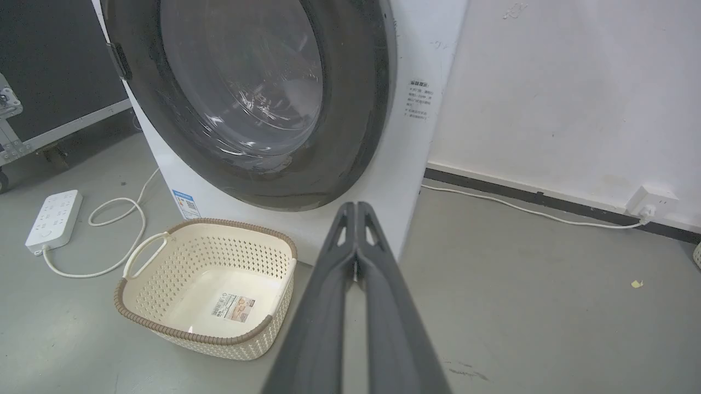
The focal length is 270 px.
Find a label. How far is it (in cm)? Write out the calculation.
Position in the image: (234, 305)
Edges: (216, 303), (249, 311)
Apparent span = sqrt((249 - 216)**2 + (311 - 303)**2) = 34 px
Real span ~ 8.1 cm
Distance from the camera = focal length * real span / apparent span = 270 * 8.1 / 34 = 64.3 cm
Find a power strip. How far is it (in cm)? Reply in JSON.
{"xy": [52, 229], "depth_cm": 72.7}
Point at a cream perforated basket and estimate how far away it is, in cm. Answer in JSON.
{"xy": [208, 291], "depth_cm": 62.9}
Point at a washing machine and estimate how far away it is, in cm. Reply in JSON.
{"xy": [286, 88], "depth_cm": 44.9}
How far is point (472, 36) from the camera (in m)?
0.71
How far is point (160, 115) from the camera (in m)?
0.50
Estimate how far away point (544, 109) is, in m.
0.75
